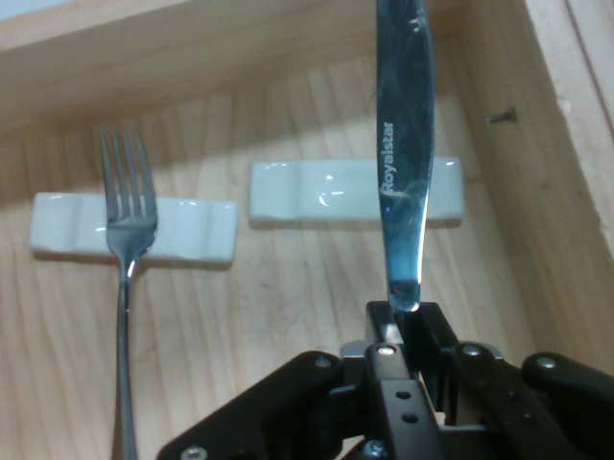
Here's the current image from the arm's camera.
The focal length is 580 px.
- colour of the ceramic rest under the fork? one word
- White
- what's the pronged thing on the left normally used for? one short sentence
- It's used to pick up and eat food.
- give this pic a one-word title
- Cutlery
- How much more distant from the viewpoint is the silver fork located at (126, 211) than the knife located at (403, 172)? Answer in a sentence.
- The silver fork located at (126, 211) is farther from the camera than the knife located at (403, 172) by 6 inches.
